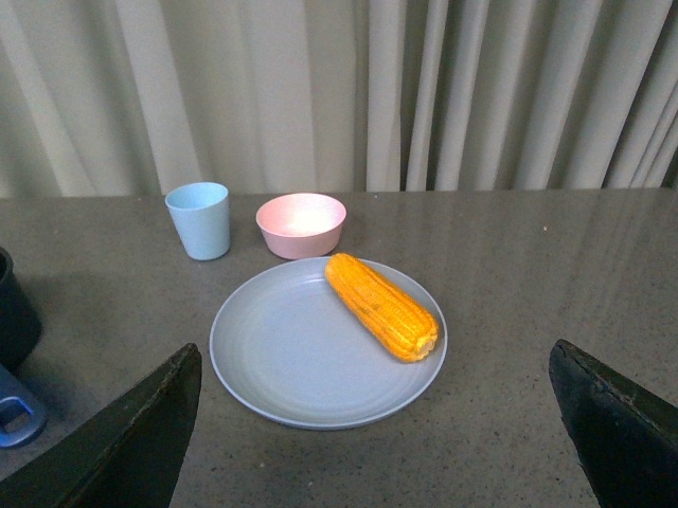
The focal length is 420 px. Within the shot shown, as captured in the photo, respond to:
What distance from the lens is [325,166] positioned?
711 mm

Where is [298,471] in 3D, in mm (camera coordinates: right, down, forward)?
(-31, 159, 314)

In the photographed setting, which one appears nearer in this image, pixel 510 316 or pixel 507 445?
pixel 507 445

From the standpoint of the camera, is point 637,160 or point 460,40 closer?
point 460,40

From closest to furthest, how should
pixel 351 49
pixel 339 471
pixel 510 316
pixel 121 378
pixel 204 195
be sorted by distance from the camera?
pixel 339 471
pixel 121 378
pixel 510 316
pixel 204 195
pixel 351 49

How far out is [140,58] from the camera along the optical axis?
58.7 cm

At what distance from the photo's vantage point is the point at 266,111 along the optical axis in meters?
0.65

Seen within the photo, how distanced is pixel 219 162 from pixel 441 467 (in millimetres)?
589

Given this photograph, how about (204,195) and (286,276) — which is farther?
(204,195)

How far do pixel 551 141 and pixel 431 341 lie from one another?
48.2 cm

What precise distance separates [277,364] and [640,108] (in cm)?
66.7

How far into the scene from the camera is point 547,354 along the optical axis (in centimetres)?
41.2

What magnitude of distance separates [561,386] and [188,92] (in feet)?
2.19

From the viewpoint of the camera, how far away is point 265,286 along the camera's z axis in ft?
1.55

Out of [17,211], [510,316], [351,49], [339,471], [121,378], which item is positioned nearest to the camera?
[339,471]

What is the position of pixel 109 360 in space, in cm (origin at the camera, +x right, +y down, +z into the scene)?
(-22.5, 9.9, 41.0)

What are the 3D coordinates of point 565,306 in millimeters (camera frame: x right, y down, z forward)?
(254, 53, 472)

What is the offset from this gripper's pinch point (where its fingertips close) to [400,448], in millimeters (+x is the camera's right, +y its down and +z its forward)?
(40, 126, 229)

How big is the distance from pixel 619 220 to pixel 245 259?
0.56 metres

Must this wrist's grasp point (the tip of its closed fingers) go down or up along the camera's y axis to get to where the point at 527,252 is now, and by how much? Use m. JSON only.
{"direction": "up", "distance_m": 0.031}

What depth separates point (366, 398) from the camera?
0.36 meters

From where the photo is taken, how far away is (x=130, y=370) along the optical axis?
15.66 inches

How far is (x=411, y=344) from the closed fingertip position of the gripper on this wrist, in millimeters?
286

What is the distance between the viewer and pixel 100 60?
0.62m

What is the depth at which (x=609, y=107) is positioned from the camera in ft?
2.10

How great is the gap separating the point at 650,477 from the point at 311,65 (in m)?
0.63

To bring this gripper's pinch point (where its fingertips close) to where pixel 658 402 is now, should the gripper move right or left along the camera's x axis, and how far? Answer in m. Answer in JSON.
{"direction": "right", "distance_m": 0.051}
